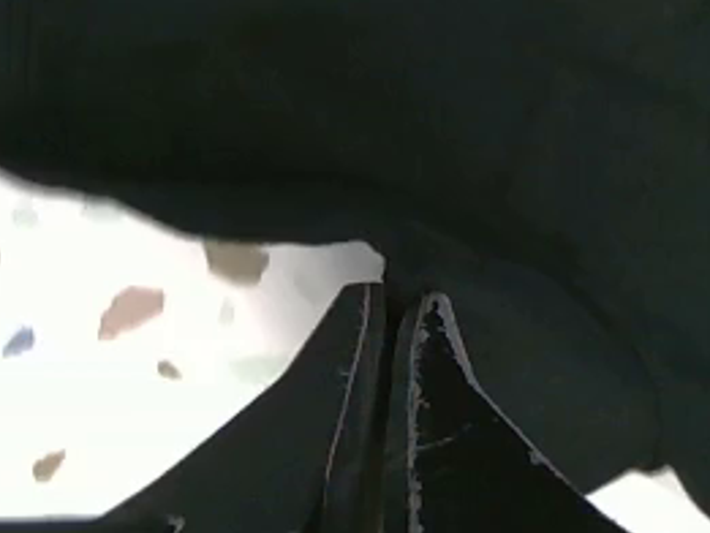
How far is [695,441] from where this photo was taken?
1.196ft

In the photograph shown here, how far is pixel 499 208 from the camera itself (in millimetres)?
319

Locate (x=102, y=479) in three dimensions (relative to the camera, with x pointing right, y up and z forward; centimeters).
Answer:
(-7.5, -6.3, 33.6)

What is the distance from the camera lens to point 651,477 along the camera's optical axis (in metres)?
0.368

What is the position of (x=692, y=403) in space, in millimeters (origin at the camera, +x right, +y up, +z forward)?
(114, -46, 358)

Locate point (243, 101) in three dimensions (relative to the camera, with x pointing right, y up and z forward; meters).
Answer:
(-0.031, 0.046, 0.296)

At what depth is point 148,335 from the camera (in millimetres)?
320

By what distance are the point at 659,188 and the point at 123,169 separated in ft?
0.527

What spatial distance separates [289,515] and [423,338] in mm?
46

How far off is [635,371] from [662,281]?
31 mm

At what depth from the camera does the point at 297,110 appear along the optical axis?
0.299 meters

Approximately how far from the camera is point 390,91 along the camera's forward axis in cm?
30.0

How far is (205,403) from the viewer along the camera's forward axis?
332 millimetres

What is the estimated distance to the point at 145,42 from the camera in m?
0.286

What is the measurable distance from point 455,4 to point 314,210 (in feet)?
0.233

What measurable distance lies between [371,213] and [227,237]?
0.041 meters

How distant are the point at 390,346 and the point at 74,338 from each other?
0.694ft

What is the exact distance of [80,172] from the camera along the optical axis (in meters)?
0.296
